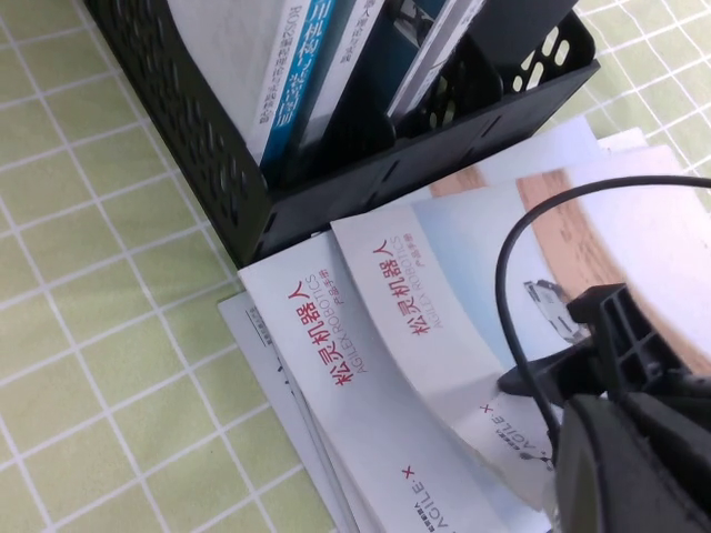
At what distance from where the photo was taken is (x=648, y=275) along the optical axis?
490 millimetres

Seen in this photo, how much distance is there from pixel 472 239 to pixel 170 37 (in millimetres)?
226

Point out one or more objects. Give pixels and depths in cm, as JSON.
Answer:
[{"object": "top book", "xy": [444, 334], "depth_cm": 42.2}]

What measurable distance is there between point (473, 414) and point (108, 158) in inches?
11.24

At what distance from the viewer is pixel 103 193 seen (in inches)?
17.17

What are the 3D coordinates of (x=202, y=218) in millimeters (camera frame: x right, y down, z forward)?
(-103, -37, 448)

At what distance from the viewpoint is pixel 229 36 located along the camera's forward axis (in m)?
0.305

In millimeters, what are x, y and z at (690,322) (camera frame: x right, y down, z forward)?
(235, 34, 482)

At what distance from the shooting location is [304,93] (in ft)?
1.135

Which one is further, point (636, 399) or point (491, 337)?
point (491, 337)

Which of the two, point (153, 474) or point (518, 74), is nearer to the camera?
point (153, 474)

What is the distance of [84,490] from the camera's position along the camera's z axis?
364 millimetres

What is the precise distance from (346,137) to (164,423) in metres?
0.203

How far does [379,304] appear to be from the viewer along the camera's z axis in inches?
16.43

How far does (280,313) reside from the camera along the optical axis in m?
0.400

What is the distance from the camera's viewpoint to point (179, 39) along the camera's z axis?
367mm

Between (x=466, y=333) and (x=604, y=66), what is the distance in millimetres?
315

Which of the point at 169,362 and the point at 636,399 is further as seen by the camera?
the point at 169,362
